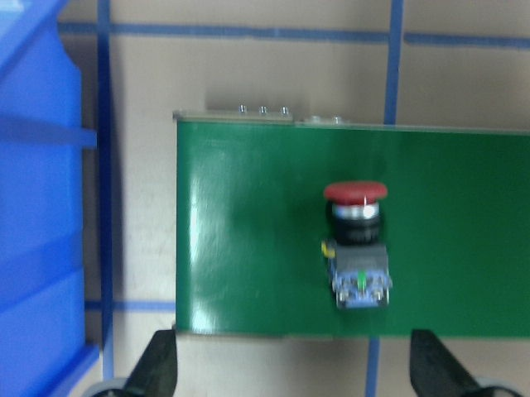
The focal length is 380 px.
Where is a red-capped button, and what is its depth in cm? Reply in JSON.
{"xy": [361, 192], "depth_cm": 25.3}
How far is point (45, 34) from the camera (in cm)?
25.0
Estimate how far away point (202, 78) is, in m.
0.320
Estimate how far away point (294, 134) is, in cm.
25.8
